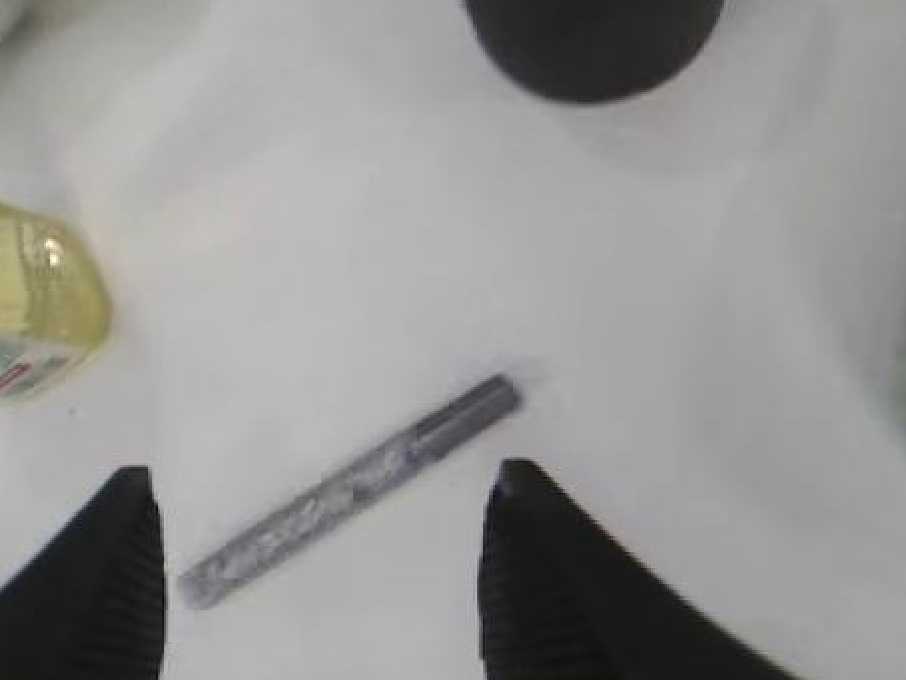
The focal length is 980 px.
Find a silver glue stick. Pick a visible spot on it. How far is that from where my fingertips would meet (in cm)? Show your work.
Where the fingertips would meet: pixel (316, 491), depth ≈ 12.1 cm
Silver glue stick: pixel (354, 489), depth ≈ 30.6 cm
Ahead = object depth - fingertip depth = 30.6 - 12.1 = 18.5 cm
Right of the fingertips ≈ 1.0 cm
Down from the fingertips ≈ 3.8 cm
Distance = √(ahead² + right² + down²) = √(18.5² + 1.0² + 3.8²) = 18.9 cm
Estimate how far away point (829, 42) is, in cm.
29.3
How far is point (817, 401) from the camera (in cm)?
28.3
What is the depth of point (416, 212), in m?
0.322
